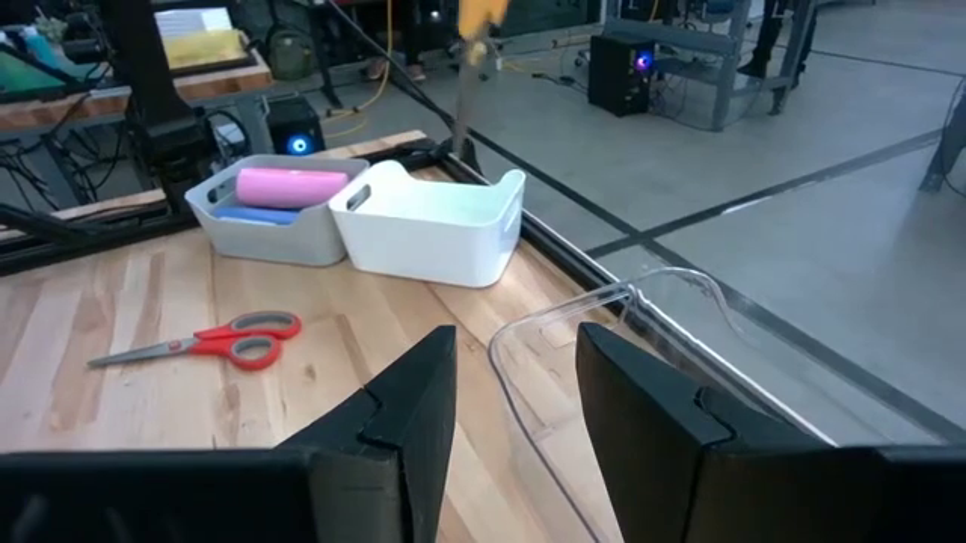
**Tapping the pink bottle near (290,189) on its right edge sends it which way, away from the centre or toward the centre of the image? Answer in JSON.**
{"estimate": "away from the centre"}

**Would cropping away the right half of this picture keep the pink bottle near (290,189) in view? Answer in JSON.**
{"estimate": "yes"}

